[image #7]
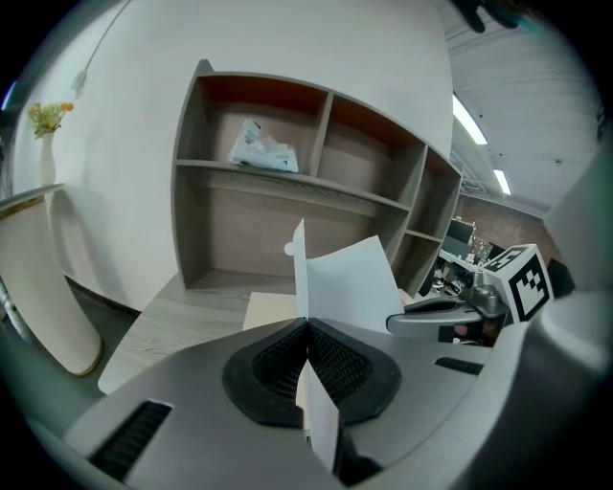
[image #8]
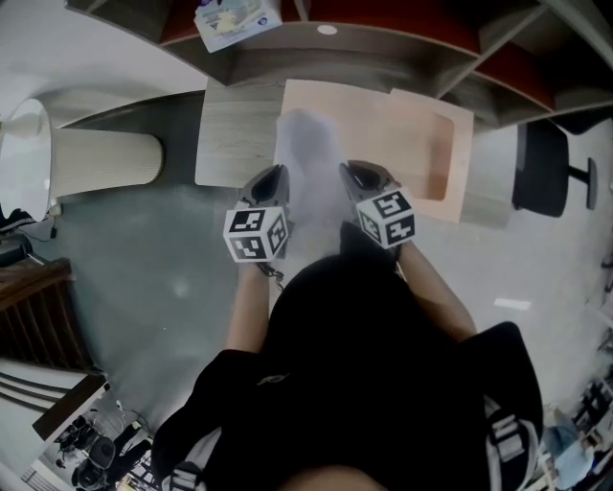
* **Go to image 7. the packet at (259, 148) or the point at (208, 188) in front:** the packet at (259, 148)
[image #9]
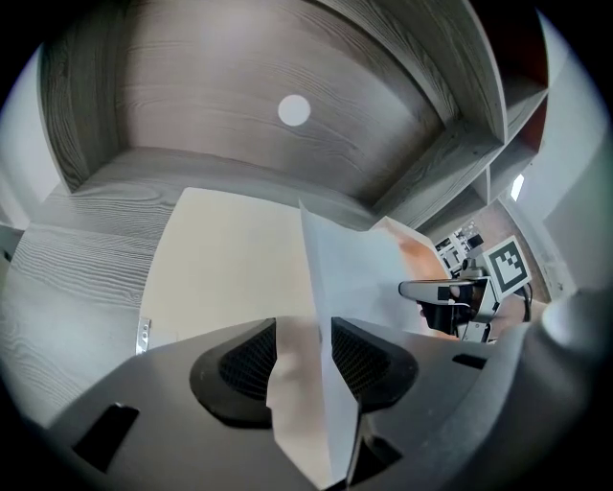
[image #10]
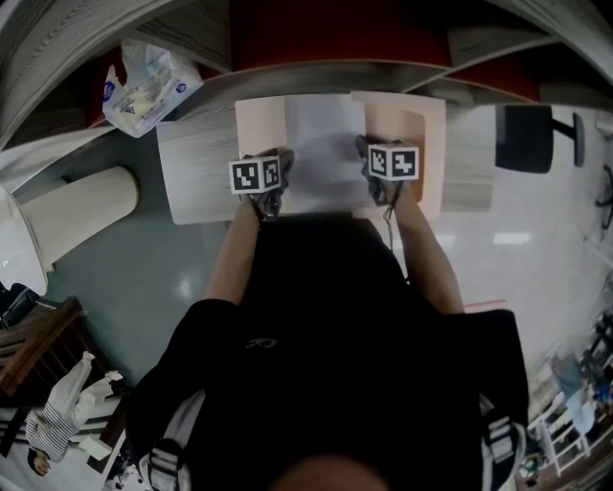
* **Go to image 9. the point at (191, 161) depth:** 6.9 in
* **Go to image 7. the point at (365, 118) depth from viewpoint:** 11.5 in
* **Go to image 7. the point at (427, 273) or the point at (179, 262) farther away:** the point at (427, 273)
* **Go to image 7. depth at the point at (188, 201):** 12.2 in
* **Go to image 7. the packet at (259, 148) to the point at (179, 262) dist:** 13.7 in
